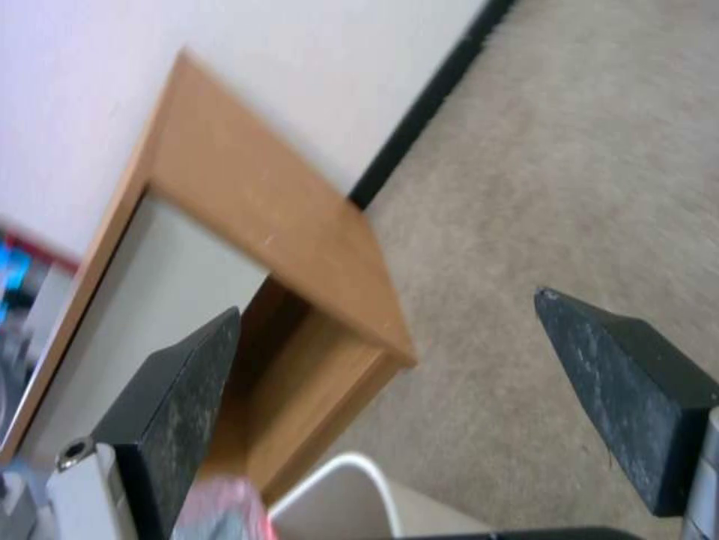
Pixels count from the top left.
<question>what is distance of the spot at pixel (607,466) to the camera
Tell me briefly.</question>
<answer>About 379 millimetres from the camera.</answer>
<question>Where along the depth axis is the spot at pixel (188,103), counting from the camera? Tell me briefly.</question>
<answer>Roughly 508 millimetres.</answer>
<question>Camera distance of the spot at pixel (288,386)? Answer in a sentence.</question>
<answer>The depth is 728 millimetres.</answer>
